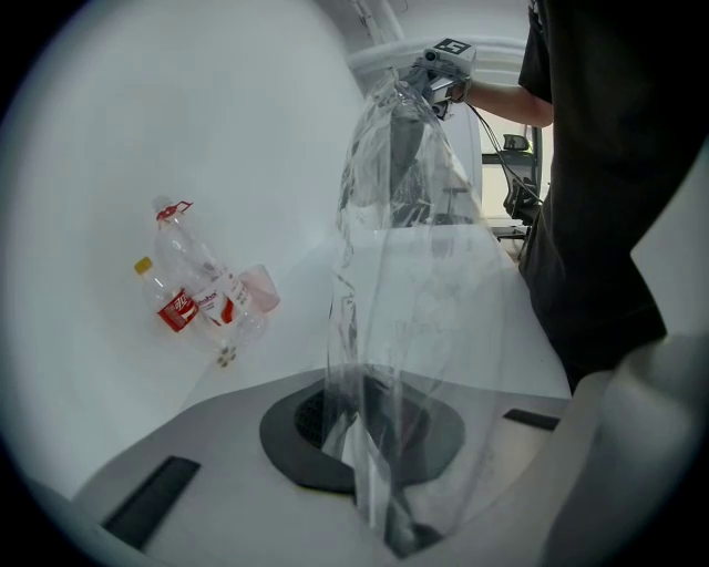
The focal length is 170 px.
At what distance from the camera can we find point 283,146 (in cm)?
41.3

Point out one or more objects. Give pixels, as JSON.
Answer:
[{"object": "clear plastic bag", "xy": [404, 278]}]

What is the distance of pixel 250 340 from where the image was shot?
31.2cm

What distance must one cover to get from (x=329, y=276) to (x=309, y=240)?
224 millimetres

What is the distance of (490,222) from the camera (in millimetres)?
1873

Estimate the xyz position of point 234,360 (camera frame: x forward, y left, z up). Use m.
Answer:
(0.276, 0.244, -0.156)

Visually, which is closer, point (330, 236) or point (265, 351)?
point (265, 351)

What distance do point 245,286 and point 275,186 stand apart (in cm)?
29.6

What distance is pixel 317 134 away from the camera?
0.561 m

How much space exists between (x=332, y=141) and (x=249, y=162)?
55.6 centimetres

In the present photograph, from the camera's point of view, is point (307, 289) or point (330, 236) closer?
point (307, 289)

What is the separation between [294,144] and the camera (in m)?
0.454

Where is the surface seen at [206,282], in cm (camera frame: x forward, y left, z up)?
(23.0, 25.4, 0.1)

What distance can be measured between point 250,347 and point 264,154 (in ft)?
1.611

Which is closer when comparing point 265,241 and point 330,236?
point 265,241

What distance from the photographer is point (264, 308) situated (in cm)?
36.5

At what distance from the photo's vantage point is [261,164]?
35.8cm

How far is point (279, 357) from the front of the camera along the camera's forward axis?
26.7cm
